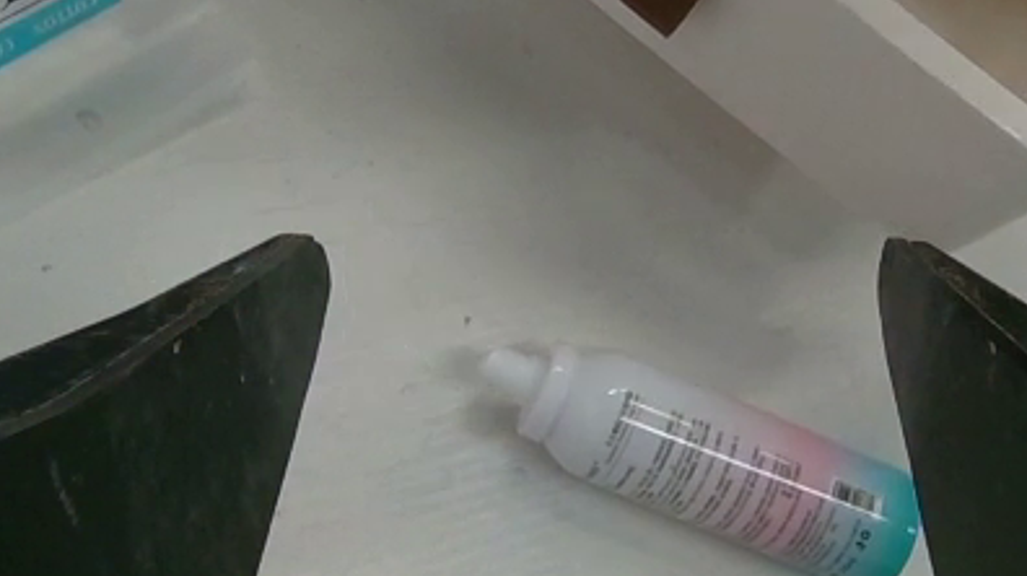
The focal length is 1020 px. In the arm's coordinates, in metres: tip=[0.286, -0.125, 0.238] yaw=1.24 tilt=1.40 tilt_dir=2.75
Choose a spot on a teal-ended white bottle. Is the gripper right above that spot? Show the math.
Teal-ended white bottle: pixel (737, 473)
Going straight down, the gripper lands at: (389, 507)
Offset right in the picture: about 0.105 m
Offset up in the picture: about 0.012 m
Picture right, in the arm's axes = (cos(yaw), sin(yaw)) = (cos(1.24), sin(1.24)) = (0.325, 0.946)
Picture up, in the arm's axes = (-sin(yaw), cos(yaw)) = (-0.946, 0.325)
Move = offset right * picture right + offset up * picture up = 0.105 * (0.325, 0.946) + 0.012 * (-0.946, 0.325) = (0.023, 0.103) m
New position = tip + move = (0.286, -0.125) + (0.023, 0.103) = (0.309, -0.022) m
Distance to move = sqrt(0.023^2 + 0.103^2) = 0.106 m
Lined up (within 0.02 m)? 0.106 >= 0.02, so no
